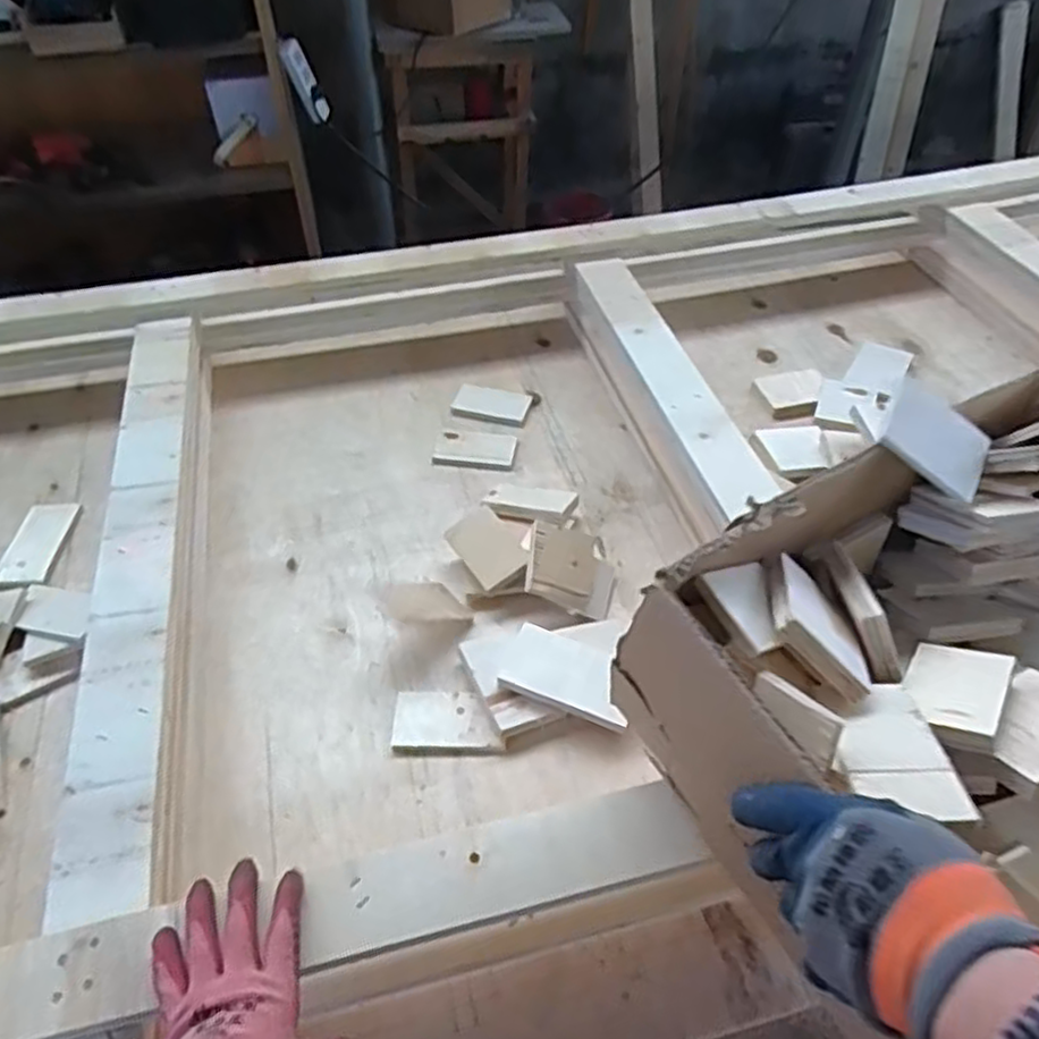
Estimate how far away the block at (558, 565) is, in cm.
85.8
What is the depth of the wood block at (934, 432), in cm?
59.0
